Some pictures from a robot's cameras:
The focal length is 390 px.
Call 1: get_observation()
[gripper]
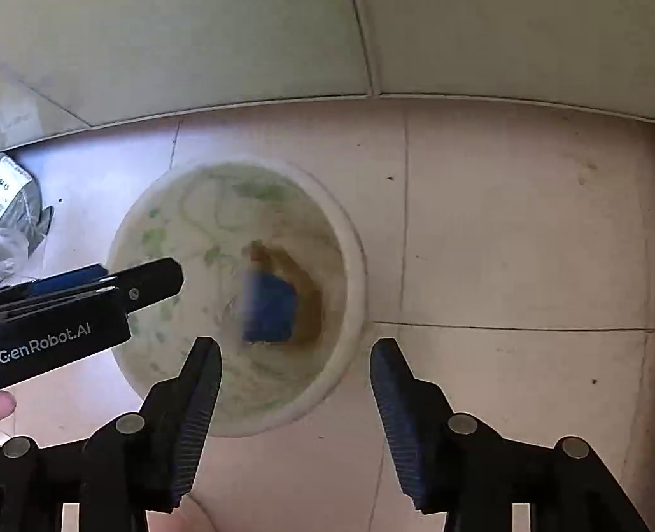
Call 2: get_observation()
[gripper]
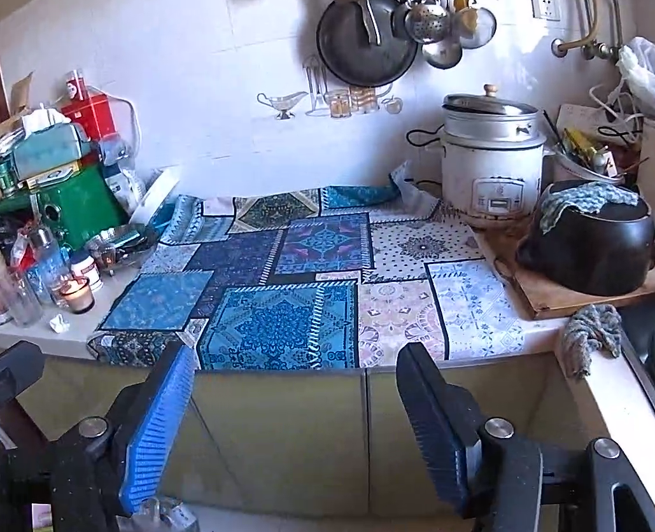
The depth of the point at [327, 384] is 64 cm.
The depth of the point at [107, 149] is 86 cm.
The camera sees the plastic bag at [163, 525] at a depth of 84 cm.
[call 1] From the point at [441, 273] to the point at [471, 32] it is 21 cm.
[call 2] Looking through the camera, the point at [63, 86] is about 90 cm away.
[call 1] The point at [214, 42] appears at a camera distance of 22 cm.
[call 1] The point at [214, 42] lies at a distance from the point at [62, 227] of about 39 cm.
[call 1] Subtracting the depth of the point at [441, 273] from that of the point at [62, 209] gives 11 cm.
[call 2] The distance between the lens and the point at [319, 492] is 86 cm.
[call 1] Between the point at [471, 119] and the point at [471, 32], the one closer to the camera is the point at [471, 32].
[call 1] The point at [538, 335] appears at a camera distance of 32 cm.
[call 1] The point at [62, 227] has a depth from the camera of 45 cm.
